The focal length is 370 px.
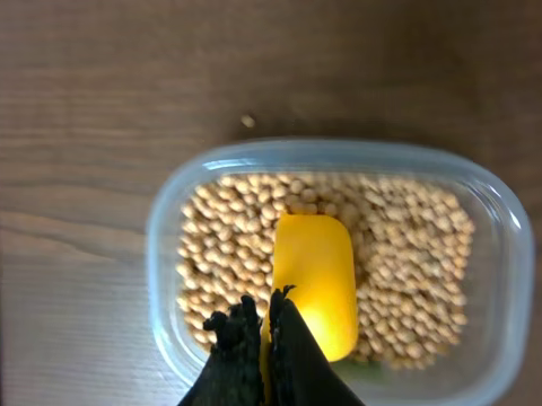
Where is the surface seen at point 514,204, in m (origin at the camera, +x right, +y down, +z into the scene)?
(0.095, 0.001, 0.147)

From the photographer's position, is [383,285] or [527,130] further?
[527,130]

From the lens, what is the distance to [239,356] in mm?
67

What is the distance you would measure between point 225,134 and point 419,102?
115mm

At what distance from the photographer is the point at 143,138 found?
0.229m

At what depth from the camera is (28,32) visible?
22.6 cm

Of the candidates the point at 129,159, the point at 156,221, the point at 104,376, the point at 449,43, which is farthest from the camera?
the point at 104,376

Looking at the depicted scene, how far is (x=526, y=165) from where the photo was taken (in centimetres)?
21.5

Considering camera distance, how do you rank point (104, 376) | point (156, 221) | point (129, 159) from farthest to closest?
1. point (104, 376)
2. point (129, 159)
3. point (156, 221)

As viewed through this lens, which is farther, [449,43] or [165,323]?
[449,43]

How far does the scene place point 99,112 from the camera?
22.9 centimetres

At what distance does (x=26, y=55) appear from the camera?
0.228 meters

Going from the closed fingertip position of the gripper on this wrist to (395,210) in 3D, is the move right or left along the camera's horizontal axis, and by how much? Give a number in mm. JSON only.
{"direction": "right", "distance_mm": 63}

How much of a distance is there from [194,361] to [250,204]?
3.12 inches

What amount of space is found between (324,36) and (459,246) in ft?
0.446

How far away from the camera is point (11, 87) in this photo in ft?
0.759

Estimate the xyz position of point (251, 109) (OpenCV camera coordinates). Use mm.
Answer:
(-12, -57, 222)

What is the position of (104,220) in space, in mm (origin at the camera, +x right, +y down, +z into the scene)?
(-111, 12, 238)

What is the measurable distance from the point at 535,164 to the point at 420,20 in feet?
0.343

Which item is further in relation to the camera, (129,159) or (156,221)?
(129,159)

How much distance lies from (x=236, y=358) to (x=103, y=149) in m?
0.205

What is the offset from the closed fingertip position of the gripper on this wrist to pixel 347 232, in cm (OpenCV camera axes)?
(4.0, -2.0, 7.6)

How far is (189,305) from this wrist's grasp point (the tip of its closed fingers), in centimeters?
9.0

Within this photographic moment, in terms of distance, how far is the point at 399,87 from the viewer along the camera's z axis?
21.4 cm

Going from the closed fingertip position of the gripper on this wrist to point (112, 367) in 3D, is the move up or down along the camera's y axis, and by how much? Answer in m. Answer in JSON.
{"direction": "down", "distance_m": 0.082}

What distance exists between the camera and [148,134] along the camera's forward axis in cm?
22.9

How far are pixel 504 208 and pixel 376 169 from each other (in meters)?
0.051
